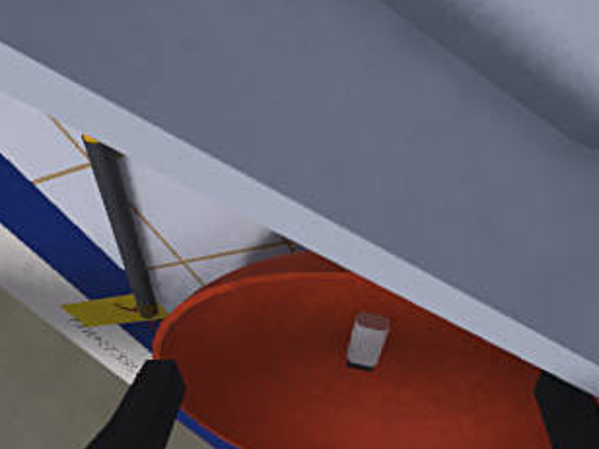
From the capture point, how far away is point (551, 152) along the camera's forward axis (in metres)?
0.123

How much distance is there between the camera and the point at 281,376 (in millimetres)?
261

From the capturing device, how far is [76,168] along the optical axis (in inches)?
8.08

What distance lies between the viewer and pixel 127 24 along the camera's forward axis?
0.246 ft

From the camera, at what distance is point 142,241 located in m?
0.228

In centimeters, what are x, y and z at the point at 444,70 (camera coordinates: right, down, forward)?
(3.8, -3.9, 12.1)

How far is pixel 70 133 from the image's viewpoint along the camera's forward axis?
0.193 metres

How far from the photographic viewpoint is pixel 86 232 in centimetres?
23.3

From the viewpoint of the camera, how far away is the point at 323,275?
5.53 inches

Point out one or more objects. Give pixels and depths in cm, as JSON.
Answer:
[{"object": "plug", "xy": [366, 341], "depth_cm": 21.8}, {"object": "pen", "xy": [121, 222], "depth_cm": 20.8}, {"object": "bowl", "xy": [337, 414], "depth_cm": 27.0}]
